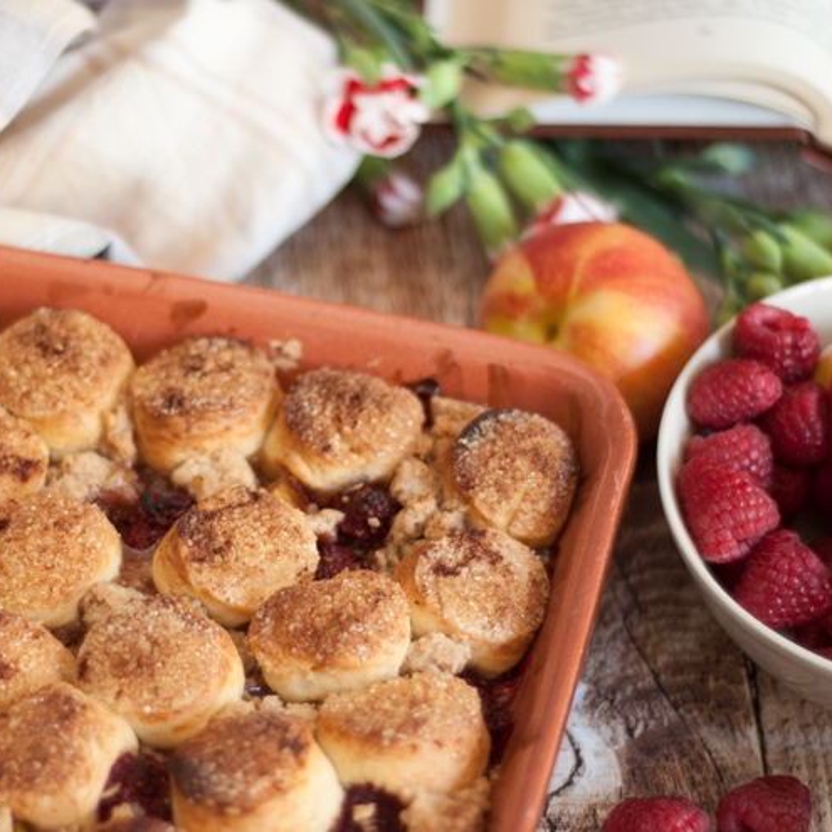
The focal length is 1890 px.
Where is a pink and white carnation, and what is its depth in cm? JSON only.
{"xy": [375, 111], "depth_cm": 62.2}
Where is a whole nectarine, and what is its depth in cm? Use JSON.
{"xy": [602, 308], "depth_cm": 57.4}
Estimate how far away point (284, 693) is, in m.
0.479
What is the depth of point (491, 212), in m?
0.640
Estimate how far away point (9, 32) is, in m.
0.605
